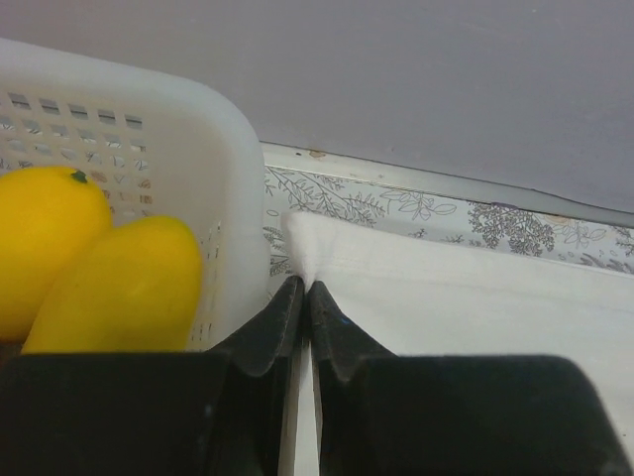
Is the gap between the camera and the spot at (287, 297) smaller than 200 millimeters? Yes
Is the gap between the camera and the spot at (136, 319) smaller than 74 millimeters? No
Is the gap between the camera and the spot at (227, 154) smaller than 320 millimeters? Yes
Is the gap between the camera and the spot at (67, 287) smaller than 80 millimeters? No
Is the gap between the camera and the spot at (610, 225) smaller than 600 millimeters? Yes
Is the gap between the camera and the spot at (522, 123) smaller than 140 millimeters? No
